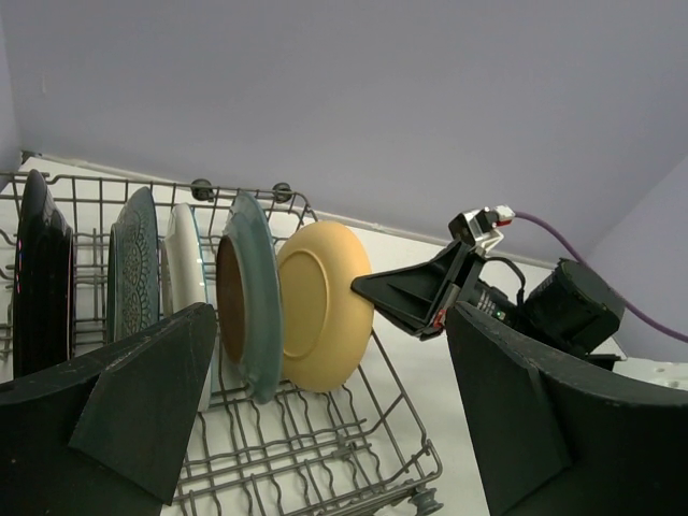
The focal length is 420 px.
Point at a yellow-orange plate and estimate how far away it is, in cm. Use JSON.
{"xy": [328, 319], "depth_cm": 40.8}
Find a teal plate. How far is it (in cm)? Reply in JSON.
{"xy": [249, 303], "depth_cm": 36.8}
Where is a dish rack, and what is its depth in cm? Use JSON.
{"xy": [349, 450], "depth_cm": 46.5}
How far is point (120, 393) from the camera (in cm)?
9.0
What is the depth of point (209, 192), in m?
0.591
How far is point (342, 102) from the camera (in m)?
0.680
